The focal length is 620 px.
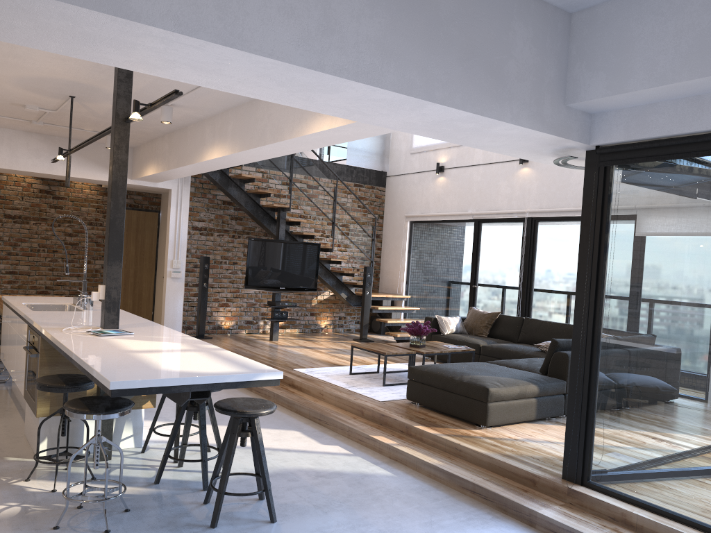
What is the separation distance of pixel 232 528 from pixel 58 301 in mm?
3552

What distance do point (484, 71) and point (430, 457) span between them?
8.82 feet

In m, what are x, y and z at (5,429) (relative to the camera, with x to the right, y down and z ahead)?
(-2.71, 1.19, 4.77)

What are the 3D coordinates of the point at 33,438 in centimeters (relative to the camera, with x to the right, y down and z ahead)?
(-225, 114, 431)

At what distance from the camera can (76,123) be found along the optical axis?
715 cm

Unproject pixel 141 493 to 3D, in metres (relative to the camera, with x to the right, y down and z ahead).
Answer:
(-1.29, 1.31, 3.70)

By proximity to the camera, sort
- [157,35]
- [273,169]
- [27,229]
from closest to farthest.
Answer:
[157,35] → [273,169] → [27,229]

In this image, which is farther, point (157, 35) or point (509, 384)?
point (509, 384)

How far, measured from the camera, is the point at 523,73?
10.7 feet

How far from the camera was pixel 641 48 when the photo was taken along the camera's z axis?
313 centimetres

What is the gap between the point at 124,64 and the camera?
2640 millimetres

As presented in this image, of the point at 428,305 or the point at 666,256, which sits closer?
the point at 666,256

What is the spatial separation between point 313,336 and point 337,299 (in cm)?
100

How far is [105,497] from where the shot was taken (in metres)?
3.20

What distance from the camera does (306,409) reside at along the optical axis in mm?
5687

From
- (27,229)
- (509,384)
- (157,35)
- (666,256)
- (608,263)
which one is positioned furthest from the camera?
(27,229)

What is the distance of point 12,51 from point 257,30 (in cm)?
315

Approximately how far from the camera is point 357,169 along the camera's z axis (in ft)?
35.8

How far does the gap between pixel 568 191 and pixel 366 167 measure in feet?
13.0

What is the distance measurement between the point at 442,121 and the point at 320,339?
686cm

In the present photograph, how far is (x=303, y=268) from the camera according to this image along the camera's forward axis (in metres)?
9.30

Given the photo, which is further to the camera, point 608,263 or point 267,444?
point 267,444

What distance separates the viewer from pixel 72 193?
9895 mm
